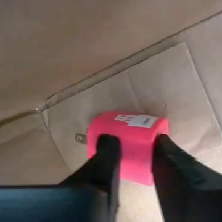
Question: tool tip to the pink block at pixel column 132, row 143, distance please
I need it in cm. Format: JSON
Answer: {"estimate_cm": 0.5}

